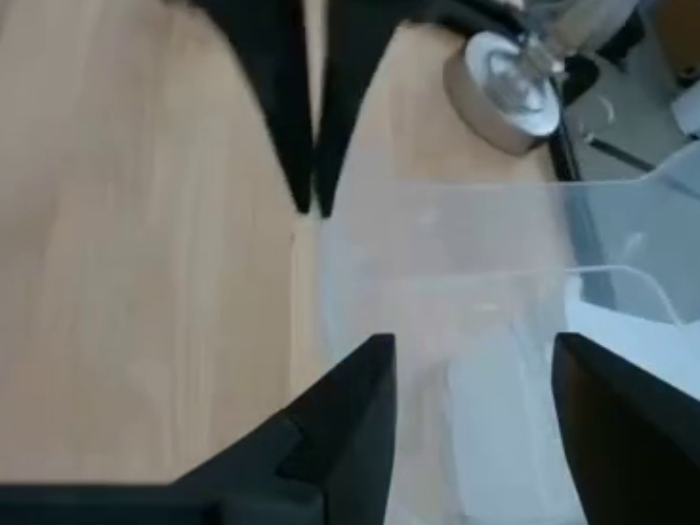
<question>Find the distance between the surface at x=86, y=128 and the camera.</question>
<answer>~15.0in</answer>
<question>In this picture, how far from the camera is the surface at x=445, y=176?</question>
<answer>~20.8in</answer>
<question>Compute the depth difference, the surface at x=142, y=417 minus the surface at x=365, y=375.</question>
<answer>~9.4in</answer>
